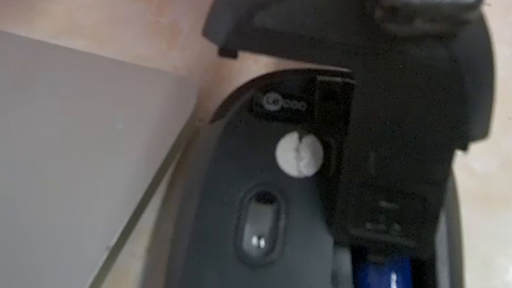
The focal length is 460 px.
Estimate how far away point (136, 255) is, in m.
0.11
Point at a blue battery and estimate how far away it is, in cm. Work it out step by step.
Pixel: (380, 277)
Opposite edges: (353, 280), (411, 279)
Apparent span = sqrt((411 - 353)^2 + (280 - 279)^2) = 58 px
Physical span: about 1.1 cm
Distance = focal length * physical span / apparent span = 460 * 1.1 / 58 = 8.7 cm
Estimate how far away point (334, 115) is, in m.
0.10
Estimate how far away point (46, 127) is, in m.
0.13
